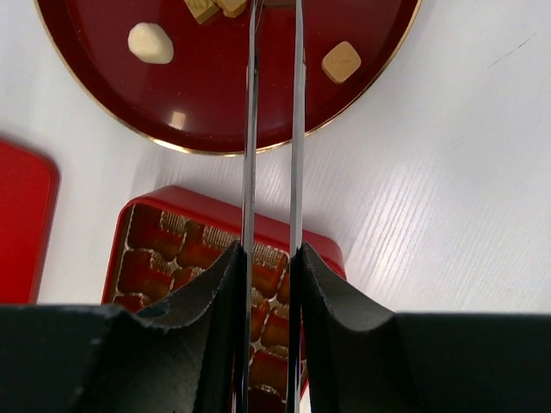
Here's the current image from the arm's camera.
Quick one: depth of pixel <470, 40>? I need it in mm. Digits only.
253
Estimate how far from the lens pixel <180, 101> is. I need it in mm. Digits only.
285
So how far away from us is pixel <325, 255> in this picture? I need it in mm. Digits only.
251
Say the depth of pixel <183, 162>. I need it in mm. Digits only.
301
Pixel <462, 120> is how far from the camera? I need it in mm. Digits only.
266
depth from camera for pixel <331, 110>
I need it in mm. Digits only.
258
